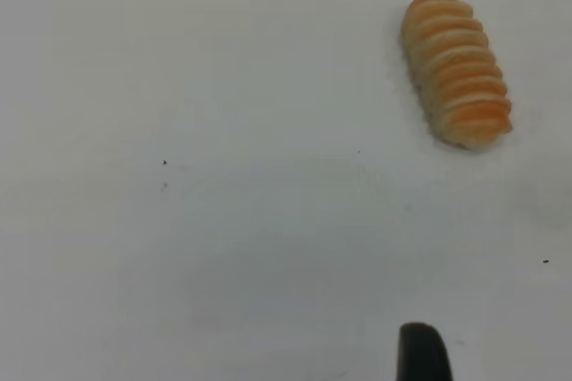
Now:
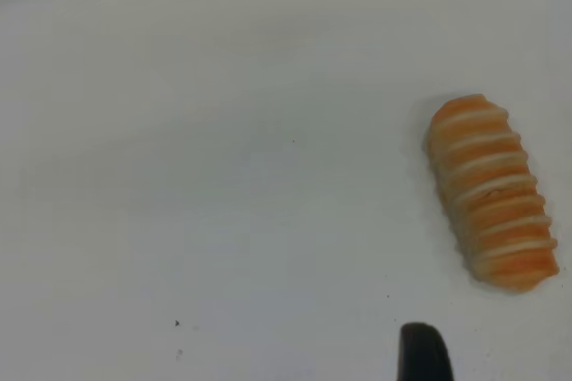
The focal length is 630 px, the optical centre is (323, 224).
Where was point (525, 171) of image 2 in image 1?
[484, 47]
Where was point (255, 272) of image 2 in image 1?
[246, 127]
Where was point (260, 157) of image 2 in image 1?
[257, 44]
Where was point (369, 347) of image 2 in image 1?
[343, 185]
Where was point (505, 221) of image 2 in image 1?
[464, 79]
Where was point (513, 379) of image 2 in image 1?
[469, 212]
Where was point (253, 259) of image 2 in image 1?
[245, 118]
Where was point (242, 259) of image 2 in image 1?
[235, 117]
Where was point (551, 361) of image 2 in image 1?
[502, 201]
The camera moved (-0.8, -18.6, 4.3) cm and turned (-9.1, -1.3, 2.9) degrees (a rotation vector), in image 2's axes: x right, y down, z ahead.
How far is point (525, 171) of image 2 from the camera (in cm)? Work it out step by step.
Same point in image 1: (484, 47)
Lens distortion: small
Corrected for the turn = (484, 47) rotated by (9.1, 1.3, -2.9) degrees = (497, -78)
Parallax in y = -78 − 171 = -249 px
Pixels from centre = -78 − 224 = -302 px
Depth = (focal length × move down − pixels from centre × move ahead) ÷ parallax = (630 × (-18.6) − (-302) × 4.3) ÷ (-249) = (-11718 − (-1298.6)) ÷ (-249) = -10419.4 ÷ (-249) = 41.8 cm
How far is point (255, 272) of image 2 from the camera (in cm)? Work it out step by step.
Same point in image 1: (246, 127)
Lens distortion: small
Corrected for the turn = (246, 127) rotated by (9.1, 1.3, -2.9) degrees = (250, 25)
Parallax in y = 25 − 272 = -247 px
Pixels from centre = 25 − 224 = -199 px
Depth = (focal length × move down − pixels from centre × move ahead) ÷ parallax = (630 × (-18.6) − (-199) × 4.3) ÷ (-247) = (-11718 − (-855.7)) ÷ (-247) = -10862.3 ÷ (-247) = 44.0 cm
